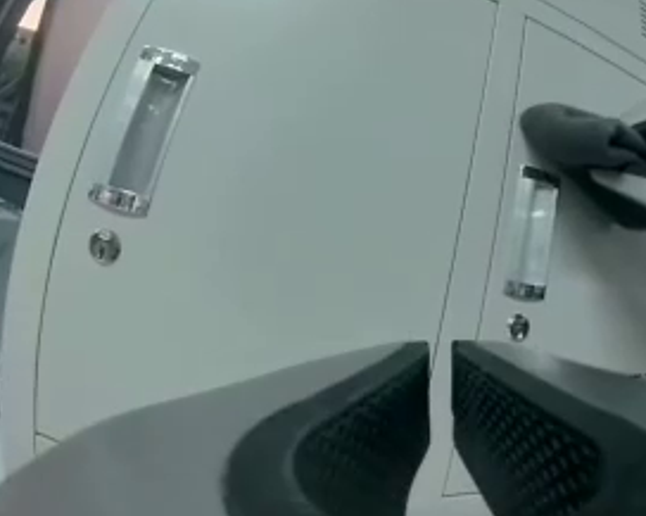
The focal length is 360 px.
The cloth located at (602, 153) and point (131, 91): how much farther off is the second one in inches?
Close to 1.4 in.
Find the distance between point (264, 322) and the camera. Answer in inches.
It's 9.4 in away.
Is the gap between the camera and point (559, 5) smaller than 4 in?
Nope
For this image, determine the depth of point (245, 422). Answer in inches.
Depth: 3.0 in.
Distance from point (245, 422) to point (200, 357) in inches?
I'd say 6.9 in.
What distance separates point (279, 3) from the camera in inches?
8.7 in or so.
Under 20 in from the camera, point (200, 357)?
Yep
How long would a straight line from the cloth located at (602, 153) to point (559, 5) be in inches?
Best guess: 7.5 in.
